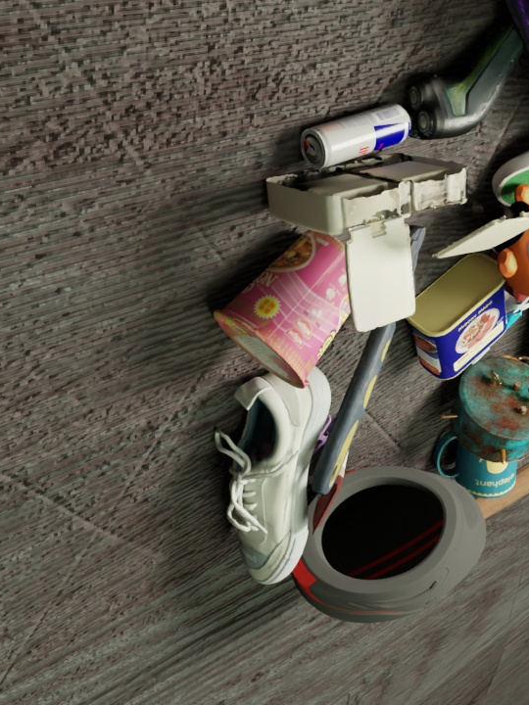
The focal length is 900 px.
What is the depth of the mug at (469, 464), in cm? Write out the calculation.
Edges: (433, 449), (514, 486)
Real size across the line of sight ≈ 11.5 cm
Size in pixels = √((514 − 433)² + (486 − 449)²) = 89 px
Distance = focal length × real size / size in pixels = 900 × 11.5 / 89 = 116.3 cm
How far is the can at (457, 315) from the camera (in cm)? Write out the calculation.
Edges: (417, 353), (504, 279)
Real size across the line of sight ≈ 12.3 cm
Size in pixels = √((504 − 417)² + (353 − 279)²) = 114 px
Distance = focal length × real size / size in pixels = 900 × 12.3 / 114 = 97.1 cm
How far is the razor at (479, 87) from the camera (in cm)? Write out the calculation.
Edges: (412, 120), (523, 47)
Real size across the line of sight ≈ 11.4 cm
Size in pixels = √((523 − 412)² + (120 − 47)²) = 133 px
Distance = focal length × real size / size in pixels = 900 × 11.4 / 133 = 77.1 cm
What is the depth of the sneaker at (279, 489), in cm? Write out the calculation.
Edges: (313, 369), (275, 583)
Real size across the line of sight ≈ 20.8 cm
Size in pixels = √((313 − 275)² + (583 − 369)²) = 217 px
Distance = focal length × real size / size in pixels = 900 × 20.8 / 217 = 86.3 cm
